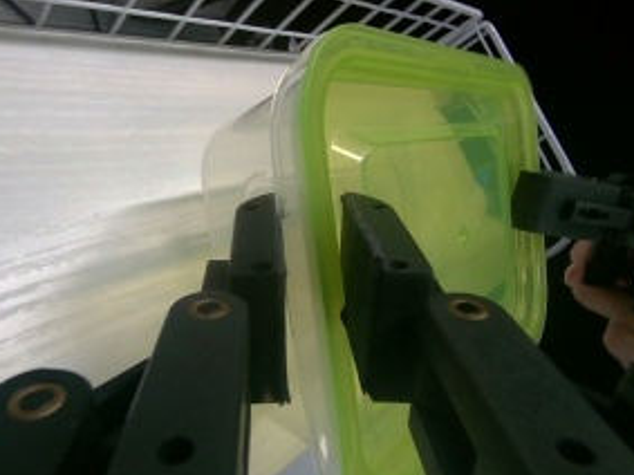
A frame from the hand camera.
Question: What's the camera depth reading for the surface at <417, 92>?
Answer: 18.5 centimetres.

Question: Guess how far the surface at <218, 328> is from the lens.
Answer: 7.1 centimetres.

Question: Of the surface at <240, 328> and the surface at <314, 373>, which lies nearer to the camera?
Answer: The surface at <240, 328>.

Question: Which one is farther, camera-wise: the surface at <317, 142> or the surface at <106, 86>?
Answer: The surface at <106, 86>.

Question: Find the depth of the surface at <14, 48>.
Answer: 13.8 centimetres.

